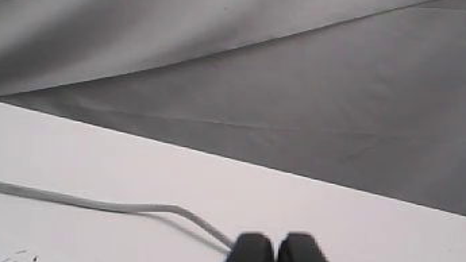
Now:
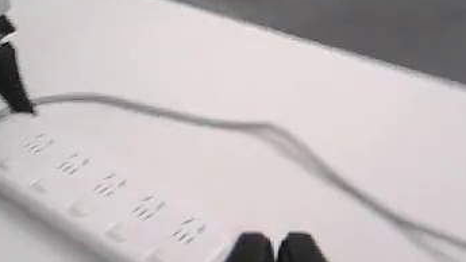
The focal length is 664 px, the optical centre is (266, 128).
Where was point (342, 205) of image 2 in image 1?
out of view
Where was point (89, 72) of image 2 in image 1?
out of view
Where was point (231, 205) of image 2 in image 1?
out of view
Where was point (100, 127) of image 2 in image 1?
out of view
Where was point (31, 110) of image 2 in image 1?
out of view
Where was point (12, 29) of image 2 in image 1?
out of view
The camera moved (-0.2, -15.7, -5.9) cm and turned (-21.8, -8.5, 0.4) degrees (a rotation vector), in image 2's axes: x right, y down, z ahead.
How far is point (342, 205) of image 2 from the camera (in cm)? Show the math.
Match in image 1: out of view, so can't triangulate
Estimated depth ≈ 59.3 cm
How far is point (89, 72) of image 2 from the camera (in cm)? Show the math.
Match in image 1: out of view, so can't triangulate
Estimated depth ≈ 71.9 cm
